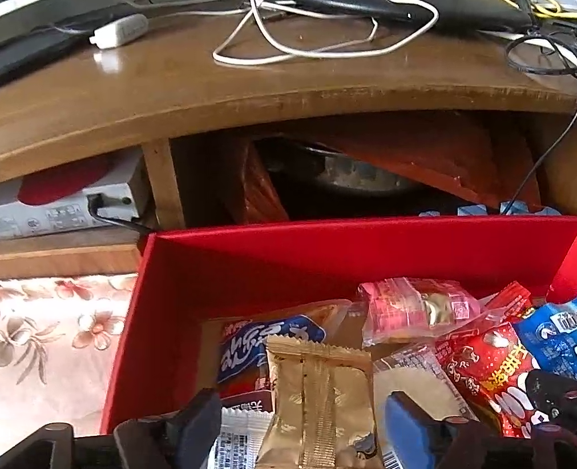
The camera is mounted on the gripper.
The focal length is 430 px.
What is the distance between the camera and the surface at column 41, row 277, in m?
Its depth is about 0.279 metres.
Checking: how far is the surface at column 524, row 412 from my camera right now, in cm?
About 16.4 centimetres.
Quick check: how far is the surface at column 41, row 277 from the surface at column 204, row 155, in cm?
Best guess: 15.6 centimetres.
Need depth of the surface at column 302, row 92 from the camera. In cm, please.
Roughly 23.5 centimetres.
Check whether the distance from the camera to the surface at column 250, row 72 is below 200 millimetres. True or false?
false
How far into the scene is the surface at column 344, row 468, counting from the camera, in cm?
The depth is 12.8 centimetres.
